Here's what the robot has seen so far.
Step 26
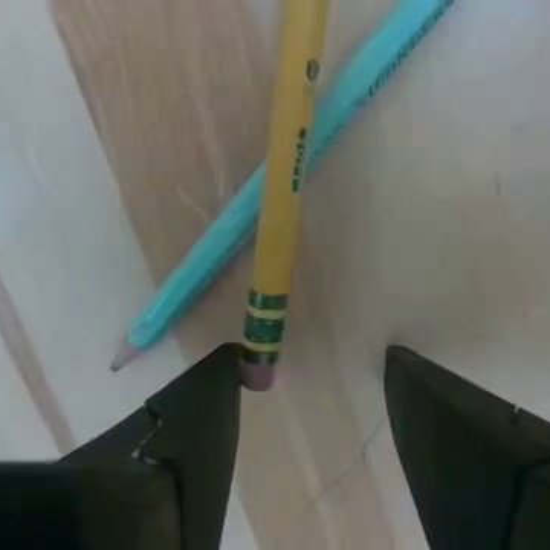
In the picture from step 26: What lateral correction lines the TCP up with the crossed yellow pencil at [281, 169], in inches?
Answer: 0.3 inches to the left.
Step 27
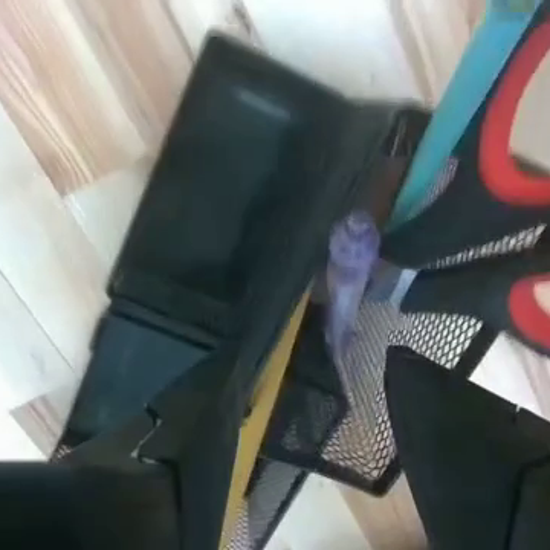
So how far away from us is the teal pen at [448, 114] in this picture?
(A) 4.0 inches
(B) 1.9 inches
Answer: (A) 4.0 inches
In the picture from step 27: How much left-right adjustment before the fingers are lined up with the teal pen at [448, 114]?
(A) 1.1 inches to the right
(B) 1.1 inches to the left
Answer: (A) 1.1 inches to the right
